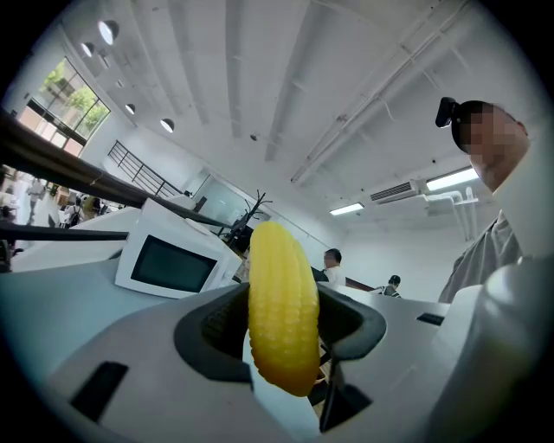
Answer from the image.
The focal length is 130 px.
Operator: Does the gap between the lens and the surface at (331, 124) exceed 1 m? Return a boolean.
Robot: True
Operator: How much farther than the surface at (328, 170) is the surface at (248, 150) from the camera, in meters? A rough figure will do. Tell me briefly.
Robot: Around 1.1 m deeper.
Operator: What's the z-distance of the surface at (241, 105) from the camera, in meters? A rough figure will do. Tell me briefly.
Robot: Depth: 2.6 m.
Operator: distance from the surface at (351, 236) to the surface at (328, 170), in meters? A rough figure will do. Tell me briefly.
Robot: Roughly 2.6 m.
